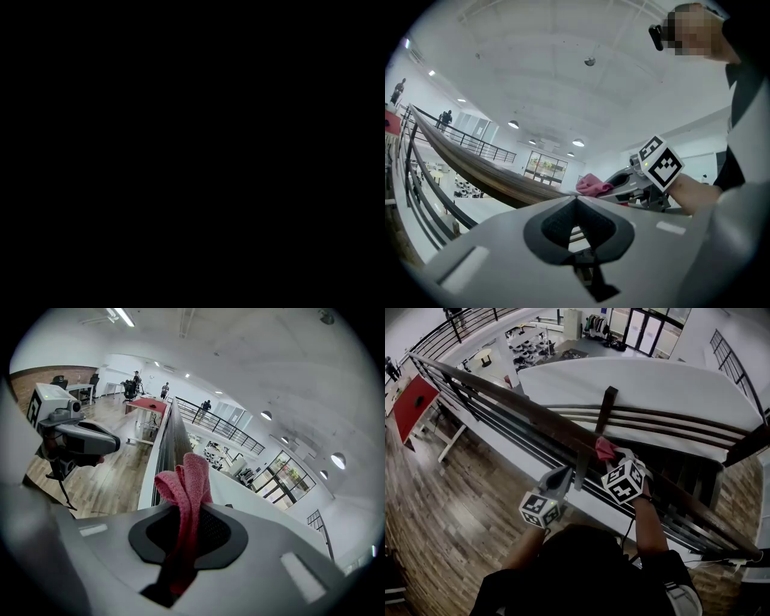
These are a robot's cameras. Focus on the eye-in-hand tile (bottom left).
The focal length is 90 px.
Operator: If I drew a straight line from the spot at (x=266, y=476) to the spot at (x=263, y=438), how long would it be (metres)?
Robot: Around 2.61 m.
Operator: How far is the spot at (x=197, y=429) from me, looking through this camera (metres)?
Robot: Around 4.28 m.
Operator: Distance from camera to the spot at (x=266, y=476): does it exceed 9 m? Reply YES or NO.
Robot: NO.
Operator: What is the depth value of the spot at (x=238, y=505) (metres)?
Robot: Around 1.30 m.
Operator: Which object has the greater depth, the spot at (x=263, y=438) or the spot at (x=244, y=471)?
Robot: The spot at (x=244, y=471).
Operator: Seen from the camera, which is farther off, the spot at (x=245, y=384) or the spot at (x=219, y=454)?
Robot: The spot at (x=219, y=454).
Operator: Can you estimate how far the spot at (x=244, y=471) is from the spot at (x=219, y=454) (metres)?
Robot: Around 2.76 m.
